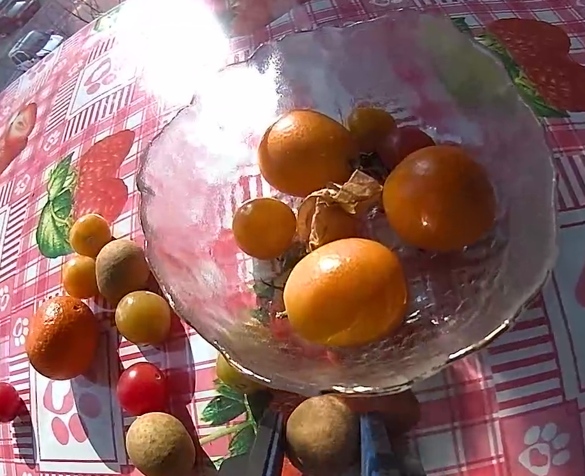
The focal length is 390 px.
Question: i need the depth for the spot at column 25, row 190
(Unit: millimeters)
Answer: Roughly 251 millimeters.

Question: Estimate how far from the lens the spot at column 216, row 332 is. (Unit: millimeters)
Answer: Close to 105 millimeters.

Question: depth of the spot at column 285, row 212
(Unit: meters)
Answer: Roughly 0.139 meters from the viewpoint.

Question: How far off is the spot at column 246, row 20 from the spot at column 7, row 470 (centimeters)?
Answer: Approximately 32.1 centimeters.

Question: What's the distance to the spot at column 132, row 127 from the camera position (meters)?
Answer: Close to 0.224 meters.

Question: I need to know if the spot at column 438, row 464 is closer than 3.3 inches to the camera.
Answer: no

